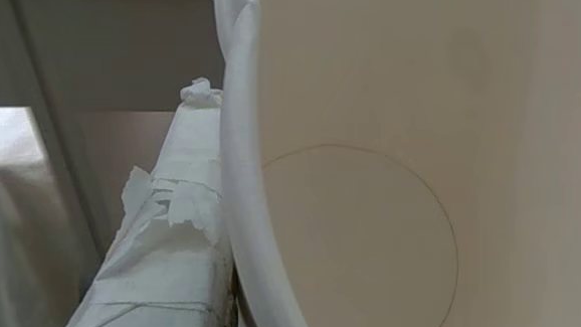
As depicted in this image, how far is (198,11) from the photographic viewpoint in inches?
14.29

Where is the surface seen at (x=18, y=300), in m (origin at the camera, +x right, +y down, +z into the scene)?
(-0.275, 0.138, 0.667)

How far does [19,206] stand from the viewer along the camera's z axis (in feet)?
2.14

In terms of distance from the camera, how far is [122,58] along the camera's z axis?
1.287ft

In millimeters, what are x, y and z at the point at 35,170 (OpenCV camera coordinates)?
(-251, 7, 649)

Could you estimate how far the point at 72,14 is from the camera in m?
0.38

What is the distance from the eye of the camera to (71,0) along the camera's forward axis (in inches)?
14.50

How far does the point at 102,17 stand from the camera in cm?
37.3

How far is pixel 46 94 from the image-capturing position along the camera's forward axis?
1.382 feet

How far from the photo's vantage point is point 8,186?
0.65 meters

